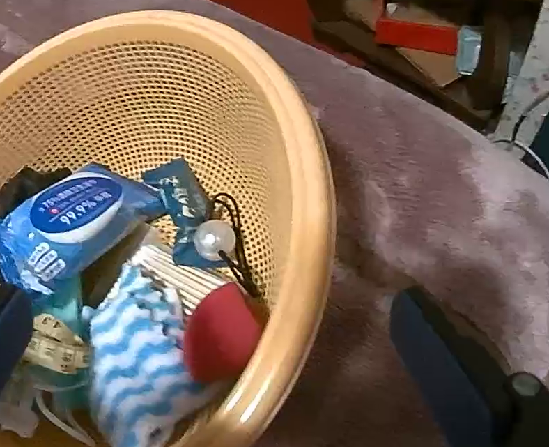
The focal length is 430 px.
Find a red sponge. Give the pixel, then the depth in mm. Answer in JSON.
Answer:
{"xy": [219, 341], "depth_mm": 196}

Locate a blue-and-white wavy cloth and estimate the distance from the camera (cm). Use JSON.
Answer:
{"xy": [134, 360], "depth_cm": 19.1}

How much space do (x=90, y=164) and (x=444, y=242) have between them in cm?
24.8

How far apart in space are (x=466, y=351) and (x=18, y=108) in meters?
0.29

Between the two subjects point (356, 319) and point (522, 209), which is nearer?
point (356, 319)

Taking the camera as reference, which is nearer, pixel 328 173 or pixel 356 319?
pixel 328 173

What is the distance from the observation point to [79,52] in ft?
0.77

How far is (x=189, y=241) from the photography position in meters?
0.25

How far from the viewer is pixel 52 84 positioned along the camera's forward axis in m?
0.25

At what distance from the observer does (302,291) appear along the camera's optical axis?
0.446 feet

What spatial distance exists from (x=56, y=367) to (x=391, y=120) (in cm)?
27.8

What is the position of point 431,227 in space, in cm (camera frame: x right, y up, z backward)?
(10.2, -0.4, -26.5)

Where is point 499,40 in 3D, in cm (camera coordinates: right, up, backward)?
(45.2, 33.4, -69.7)

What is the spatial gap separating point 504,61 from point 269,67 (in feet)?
2.54

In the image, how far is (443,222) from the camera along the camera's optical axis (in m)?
0.27

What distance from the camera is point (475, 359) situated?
0.08 metres

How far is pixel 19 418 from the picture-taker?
0.18m

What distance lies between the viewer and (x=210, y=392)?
7.34 inches

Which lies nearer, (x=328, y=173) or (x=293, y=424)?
(x=328, y=173)

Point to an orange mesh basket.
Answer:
(141, 28)
